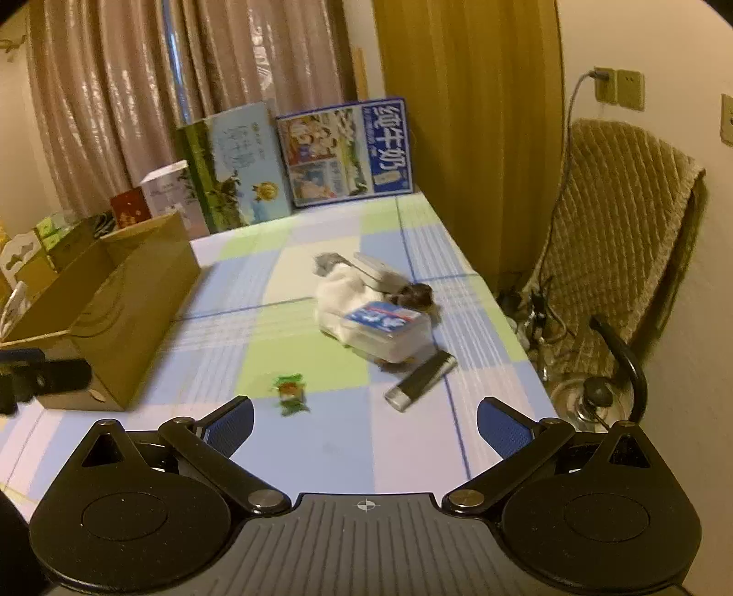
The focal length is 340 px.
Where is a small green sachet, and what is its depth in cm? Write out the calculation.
Pixel: (290, 392)
Edges: (287, 375), (296, 413)
Span in pixels = sqrt((296 - 287)^2 + (413 - 375)^2) = 39 px
Actual span: about 4.0 cm
Depth = focal length * actual span / span in pixels = 340 * 4.0 / 39 = 34.9 cm
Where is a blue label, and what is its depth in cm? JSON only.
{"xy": [390, 328], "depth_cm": 31.7}
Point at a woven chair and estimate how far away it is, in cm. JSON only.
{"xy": [623, 220], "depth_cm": 55.1}
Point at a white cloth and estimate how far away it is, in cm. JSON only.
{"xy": [337, 294], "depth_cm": 40.1}
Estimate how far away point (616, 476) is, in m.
0.053
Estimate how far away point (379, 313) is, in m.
0.350
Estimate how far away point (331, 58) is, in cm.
121.8
